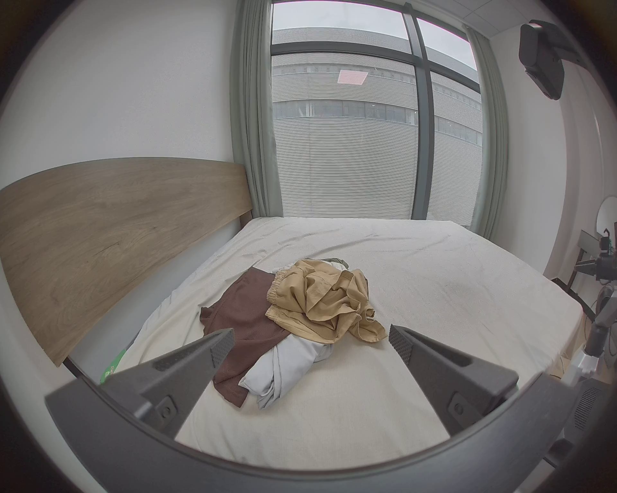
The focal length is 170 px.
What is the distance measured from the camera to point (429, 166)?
1220 mm

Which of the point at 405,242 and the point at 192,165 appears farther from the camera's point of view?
the point at 405,242

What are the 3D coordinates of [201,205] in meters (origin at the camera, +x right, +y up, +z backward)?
(-0.529, 0.205, -0.727)

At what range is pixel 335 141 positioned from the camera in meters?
1.299

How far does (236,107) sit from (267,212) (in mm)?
941

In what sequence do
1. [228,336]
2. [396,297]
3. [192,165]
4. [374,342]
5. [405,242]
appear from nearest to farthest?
1. [228,336]
2. [374,342]
3. [396,297]
4. [192,165]
5. [405,242]

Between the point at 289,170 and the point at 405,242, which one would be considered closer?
the point at 405,242

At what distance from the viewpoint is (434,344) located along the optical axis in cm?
6.0

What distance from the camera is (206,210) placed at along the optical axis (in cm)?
76.6

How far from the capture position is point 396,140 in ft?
4.145

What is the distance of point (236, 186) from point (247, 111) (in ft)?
2.058

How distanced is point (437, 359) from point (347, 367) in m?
0.324

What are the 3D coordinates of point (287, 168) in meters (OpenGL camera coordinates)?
(-0.188, 0.698, -1.393)

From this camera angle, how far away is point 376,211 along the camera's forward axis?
4.981 ft

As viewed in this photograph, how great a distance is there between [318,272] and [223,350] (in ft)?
1.157

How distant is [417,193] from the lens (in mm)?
1412

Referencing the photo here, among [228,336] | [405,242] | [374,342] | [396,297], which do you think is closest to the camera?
[228,336]

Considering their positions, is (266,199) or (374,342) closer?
(374,342)

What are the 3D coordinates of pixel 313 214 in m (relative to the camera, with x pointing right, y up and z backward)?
(0.045, 0.299, -1.537)

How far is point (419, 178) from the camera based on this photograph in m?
1.354

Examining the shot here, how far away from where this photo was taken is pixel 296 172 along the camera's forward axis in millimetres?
1406

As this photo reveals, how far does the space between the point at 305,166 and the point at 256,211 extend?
23.28 inches

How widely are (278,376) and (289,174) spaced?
1.465 m
